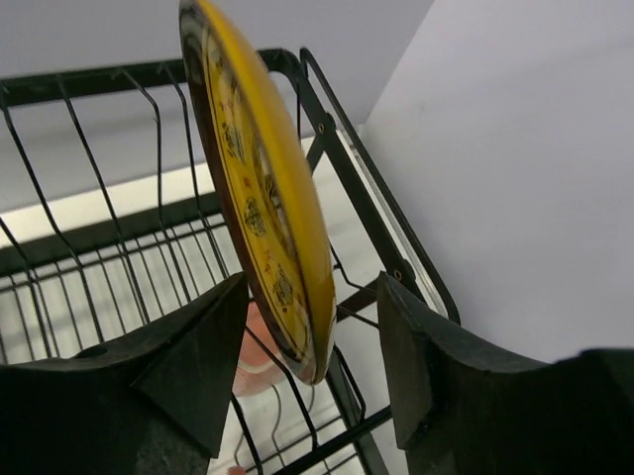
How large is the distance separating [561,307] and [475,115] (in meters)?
0.205

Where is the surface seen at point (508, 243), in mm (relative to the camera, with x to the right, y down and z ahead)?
(191, 9, 402)

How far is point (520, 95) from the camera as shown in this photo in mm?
340

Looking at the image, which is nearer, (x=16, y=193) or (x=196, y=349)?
(x=196, y=349)

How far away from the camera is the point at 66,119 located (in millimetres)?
316

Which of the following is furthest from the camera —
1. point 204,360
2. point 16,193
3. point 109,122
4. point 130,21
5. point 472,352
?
point 16,193

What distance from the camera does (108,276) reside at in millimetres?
375

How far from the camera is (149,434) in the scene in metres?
0.070

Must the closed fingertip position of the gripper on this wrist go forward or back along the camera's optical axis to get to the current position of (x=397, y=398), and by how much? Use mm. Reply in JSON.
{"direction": "back", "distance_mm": 44}

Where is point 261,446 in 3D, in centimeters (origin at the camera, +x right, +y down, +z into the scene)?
(-5.8, 19.3, 35.2)

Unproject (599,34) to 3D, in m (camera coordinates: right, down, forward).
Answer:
(0.196, -0.144, 0.274)

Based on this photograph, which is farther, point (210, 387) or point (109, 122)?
point (109, 122)

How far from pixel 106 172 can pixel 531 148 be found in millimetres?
413

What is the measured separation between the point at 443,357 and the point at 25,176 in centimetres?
41.6

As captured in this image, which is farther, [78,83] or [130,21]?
[130,21]

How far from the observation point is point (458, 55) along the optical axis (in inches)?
15.06

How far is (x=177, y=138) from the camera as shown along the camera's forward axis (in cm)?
39.7

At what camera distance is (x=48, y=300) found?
354mm

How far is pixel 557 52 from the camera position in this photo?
11.91 inches

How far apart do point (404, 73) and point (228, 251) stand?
0.288 metres

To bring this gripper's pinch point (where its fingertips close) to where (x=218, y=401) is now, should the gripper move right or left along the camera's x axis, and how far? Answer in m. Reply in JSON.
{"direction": "left", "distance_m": 0.025}

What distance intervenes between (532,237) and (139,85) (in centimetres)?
35.4

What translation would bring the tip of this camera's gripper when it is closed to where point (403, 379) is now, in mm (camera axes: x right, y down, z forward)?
(25, 18, -52)

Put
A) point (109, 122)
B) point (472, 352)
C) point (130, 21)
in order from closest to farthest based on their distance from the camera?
point (472, 352) < point (130, 21) < point (109, 122)

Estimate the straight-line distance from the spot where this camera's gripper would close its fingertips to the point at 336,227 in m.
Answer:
0.329

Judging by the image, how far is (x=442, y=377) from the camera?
66mm

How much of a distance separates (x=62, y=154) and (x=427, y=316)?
1.229 feet
